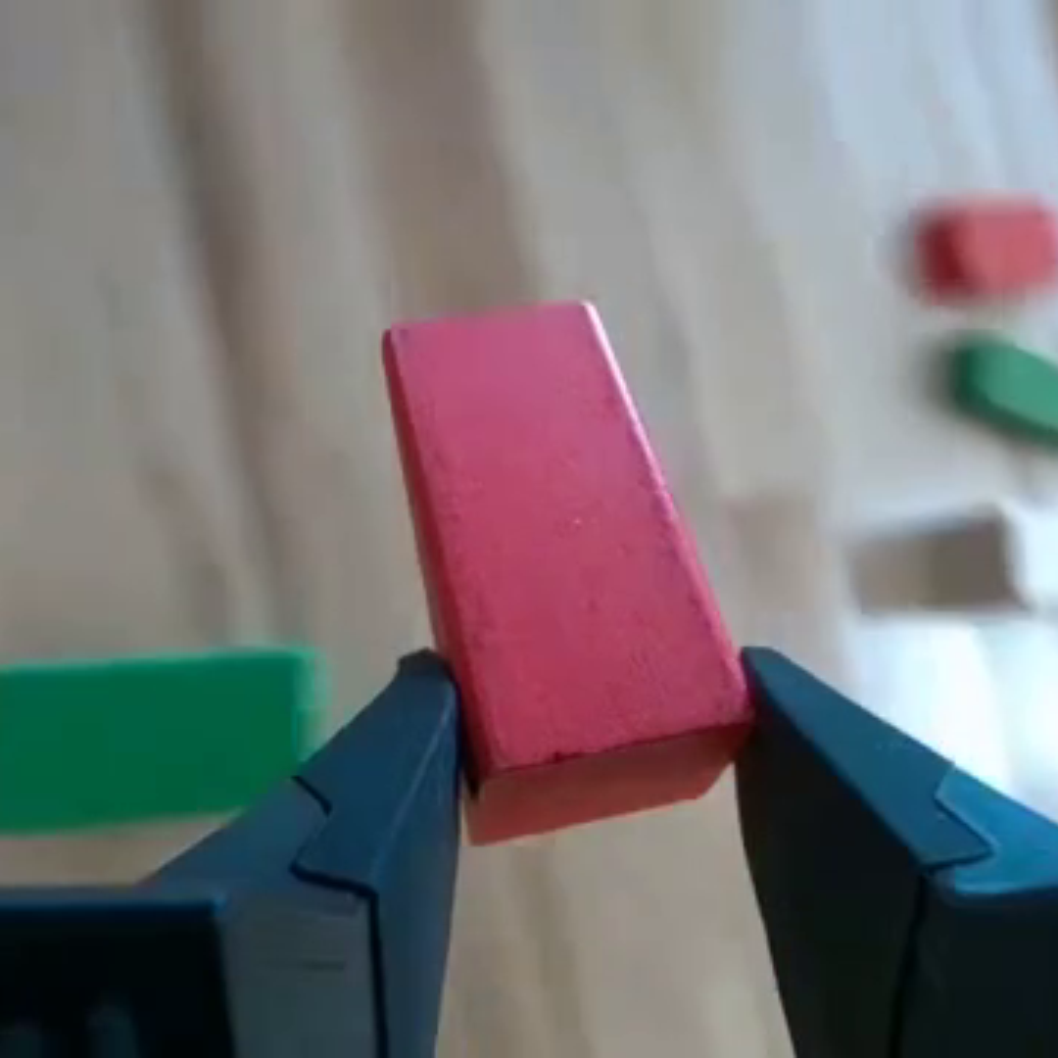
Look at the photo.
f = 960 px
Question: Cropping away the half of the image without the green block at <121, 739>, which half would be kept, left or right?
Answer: left

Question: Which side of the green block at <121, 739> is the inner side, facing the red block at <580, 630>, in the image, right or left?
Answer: right

